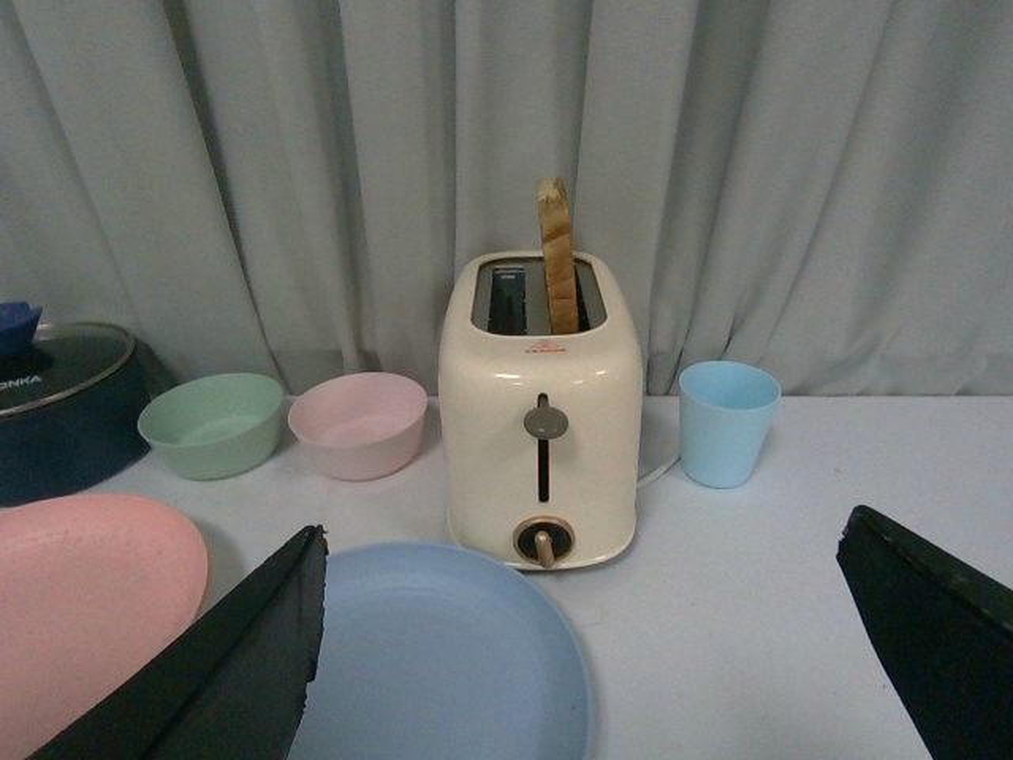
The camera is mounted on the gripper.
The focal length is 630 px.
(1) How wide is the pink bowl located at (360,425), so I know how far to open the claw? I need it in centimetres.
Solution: 11.3cm
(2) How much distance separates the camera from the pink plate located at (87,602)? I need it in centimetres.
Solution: 41.6cm
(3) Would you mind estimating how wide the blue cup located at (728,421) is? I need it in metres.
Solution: 0.066m
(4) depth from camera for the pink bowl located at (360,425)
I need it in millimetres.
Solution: 593mm
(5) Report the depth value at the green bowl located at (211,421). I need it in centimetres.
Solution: 59.2cm
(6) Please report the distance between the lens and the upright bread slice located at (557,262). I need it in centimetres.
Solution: 41.7cm
